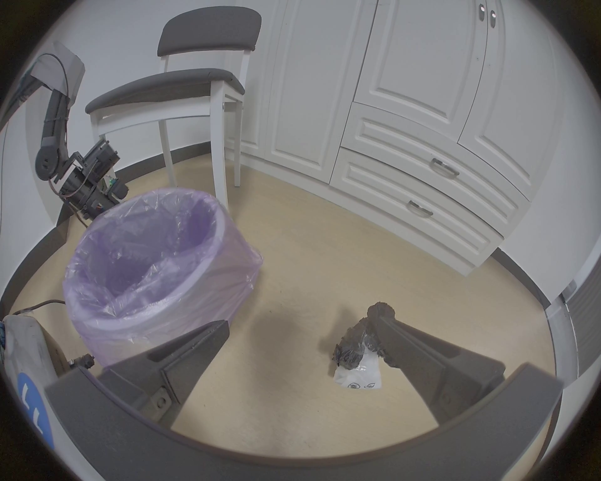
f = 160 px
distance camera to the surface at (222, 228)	0.18m
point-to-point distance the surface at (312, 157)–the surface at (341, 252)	0.45m
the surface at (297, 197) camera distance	0.76m
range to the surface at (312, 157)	0.69m
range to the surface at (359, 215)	0.74m
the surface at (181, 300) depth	0.11m
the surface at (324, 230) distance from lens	0.60m
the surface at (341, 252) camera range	0.54m
